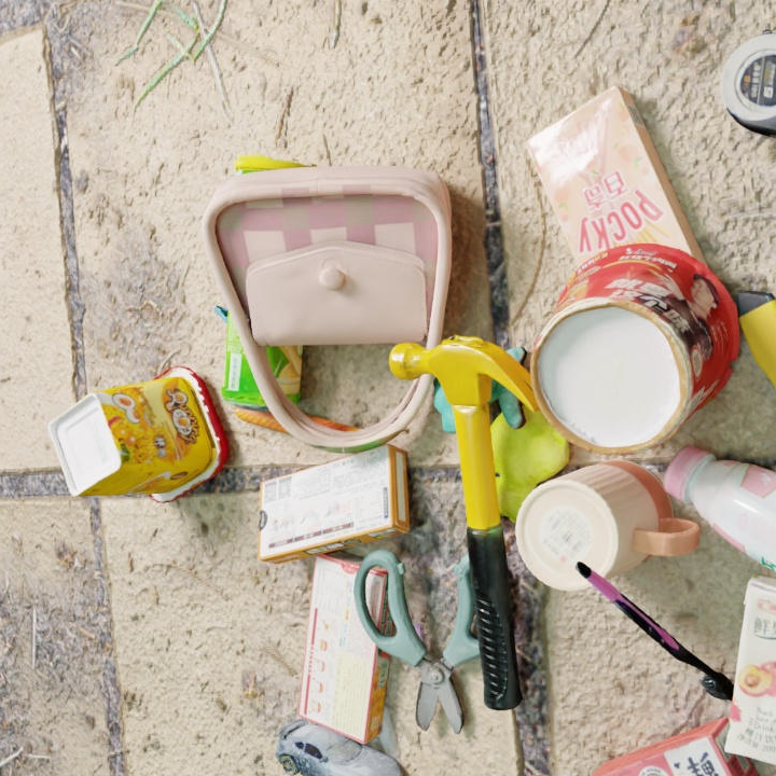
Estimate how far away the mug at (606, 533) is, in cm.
71.1
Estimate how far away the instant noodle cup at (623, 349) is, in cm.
68.0
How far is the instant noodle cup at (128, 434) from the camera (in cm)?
92.8
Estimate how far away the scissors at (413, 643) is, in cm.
83.4
